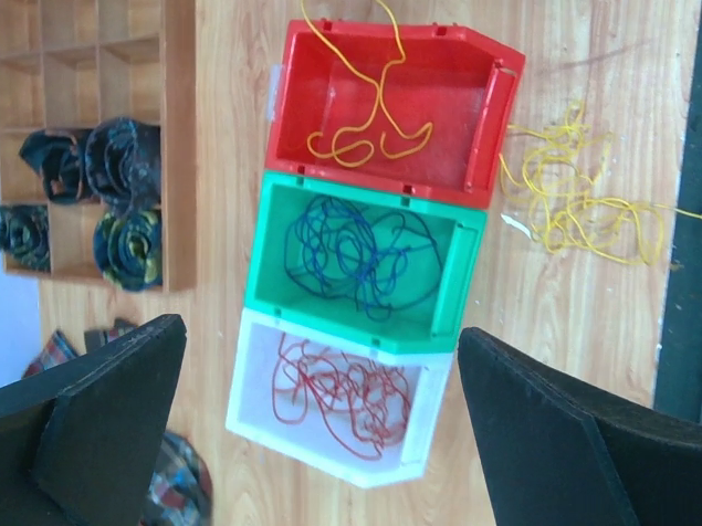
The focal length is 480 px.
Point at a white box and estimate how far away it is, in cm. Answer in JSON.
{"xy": [304, 441], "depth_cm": 42.7}
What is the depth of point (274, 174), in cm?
39.9
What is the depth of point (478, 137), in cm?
36.3
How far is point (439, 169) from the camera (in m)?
0.417
